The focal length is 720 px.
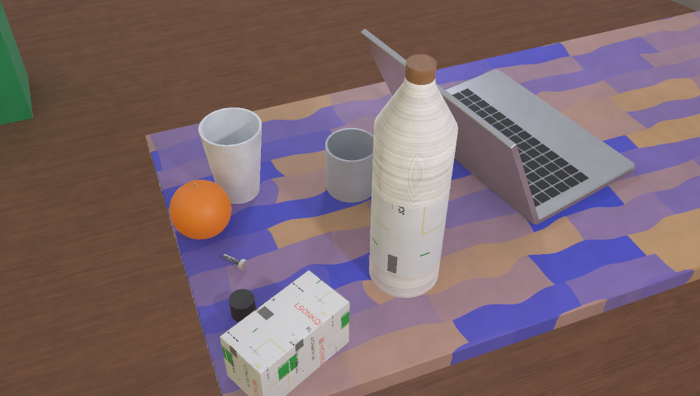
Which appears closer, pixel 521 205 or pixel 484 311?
pixel 484 311

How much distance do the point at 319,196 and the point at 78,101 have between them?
6.228 ft

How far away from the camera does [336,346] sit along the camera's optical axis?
821mm

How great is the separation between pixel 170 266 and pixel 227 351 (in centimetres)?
135.0

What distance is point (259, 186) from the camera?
3.358ft

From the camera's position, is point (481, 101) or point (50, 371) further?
point (50, 371)

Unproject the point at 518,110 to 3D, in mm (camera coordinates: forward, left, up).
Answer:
(1143, -267, 138)

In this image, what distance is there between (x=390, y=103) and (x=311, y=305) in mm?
234

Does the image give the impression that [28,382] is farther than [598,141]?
Yes

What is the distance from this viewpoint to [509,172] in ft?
2.93

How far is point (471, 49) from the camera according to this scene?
9.469 feet

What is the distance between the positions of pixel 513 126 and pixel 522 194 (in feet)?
0.73

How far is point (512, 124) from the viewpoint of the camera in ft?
3.66

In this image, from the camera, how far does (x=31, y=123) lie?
252.9 centimetres

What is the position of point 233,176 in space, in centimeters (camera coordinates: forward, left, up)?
(96.2, 15.6, 2.8)

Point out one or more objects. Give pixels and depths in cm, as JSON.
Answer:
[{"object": "mug", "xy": [349, 173], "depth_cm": 97.1}, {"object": "bottle", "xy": [411, 183], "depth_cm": 75.6}, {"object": "cylinder", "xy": [241, 304], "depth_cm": 84.7}, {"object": "cup", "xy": [234, 159], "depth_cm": 93.7}]

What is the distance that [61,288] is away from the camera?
2.00 m

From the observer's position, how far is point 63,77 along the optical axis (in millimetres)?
2733
